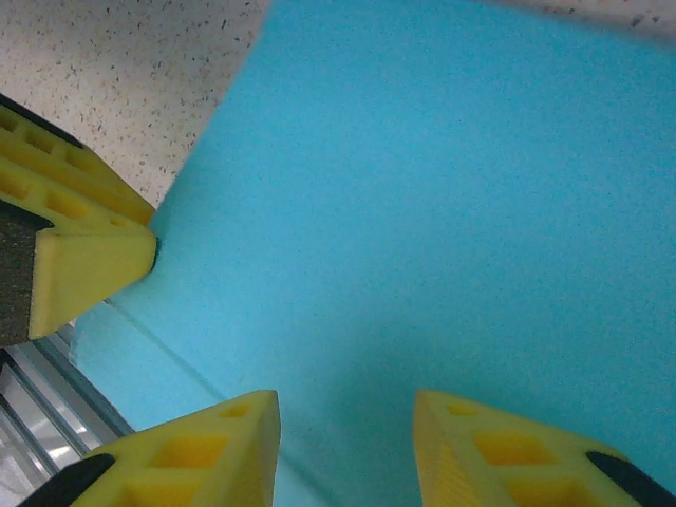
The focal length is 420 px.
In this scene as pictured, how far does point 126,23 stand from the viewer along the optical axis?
0.756 ft

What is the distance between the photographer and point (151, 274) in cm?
14.9

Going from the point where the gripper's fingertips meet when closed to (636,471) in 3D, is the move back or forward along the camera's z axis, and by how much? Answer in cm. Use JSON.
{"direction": "back", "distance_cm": 3.5}

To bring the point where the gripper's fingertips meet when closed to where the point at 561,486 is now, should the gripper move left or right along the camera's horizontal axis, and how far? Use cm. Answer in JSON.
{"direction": "right", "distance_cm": 3.0}

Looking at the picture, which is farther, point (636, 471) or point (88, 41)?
point (88, 41)

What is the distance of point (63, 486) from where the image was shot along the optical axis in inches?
2.20

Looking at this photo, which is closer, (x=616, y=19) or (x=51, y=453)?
(x=616, y=19)

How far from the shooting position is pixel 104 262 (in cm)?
11.5

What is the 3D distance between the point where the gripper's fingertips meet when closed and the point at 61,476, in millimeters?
54

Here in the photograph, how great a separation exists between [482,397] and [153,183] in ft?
0.62

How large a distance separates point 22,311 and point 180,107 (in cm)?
13.5

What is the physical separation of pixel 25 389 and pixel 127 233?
0.24m

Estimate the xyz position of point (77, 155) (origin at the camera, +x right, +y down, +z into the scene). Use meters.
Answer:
(-0.084, -0.033, 0.132)

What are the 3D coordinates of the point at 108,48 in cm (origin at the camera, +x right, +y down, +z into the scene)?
(-13.4, -12.2, 23.8)

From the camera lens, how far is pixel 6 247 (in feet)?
0.31

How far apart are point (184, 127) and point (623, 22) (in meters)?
0.18

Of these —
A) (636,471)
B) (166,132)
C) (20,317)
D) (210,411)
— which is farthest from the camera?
(166,132)

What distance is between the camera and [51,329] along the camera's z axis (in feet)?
0.36

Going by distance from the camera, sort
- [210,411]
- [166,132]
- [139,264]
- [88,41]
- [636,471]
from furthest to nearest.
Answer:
[88,41], [166,132], [139,264], [210,411], [636,471]

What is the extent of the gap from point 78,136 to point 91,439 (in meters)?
0.18

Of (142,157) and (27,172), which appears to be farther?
(142,157)

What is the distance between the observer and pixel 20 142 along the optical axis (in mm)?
117

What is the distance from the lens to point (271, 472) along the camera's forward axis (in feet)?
0.28

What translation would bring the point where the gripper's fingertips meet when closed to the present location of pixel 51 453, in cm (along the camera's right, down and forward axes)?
(-18.2, 8.8, 16.3)

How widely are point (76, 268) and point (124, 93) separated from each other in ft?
0.53

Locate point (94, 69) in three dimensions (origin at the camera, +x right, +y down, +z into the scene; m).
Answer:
(-0.146, -0.113, 0.245)

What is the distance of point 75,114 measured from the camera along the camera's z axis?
25.3 cm
